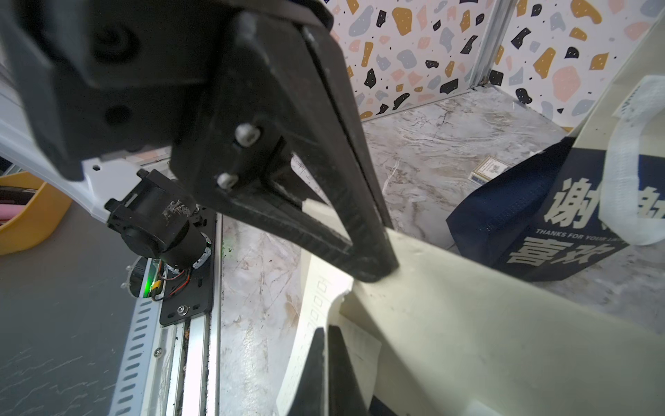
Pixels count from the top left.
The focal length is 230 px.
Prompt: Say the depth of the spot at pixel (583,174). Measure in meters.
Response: About 0.205 m.

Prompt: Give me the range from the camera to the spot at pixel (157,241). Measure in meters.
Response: About 0.294 m.

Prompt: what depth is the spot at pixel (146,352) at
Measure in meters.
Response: About 0.310 m.

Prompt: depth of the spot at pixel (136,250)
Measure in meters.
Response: About 0.303 m.

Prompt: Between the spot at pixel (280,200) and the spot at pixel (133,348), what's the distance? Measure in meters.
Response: About 0.376 m.

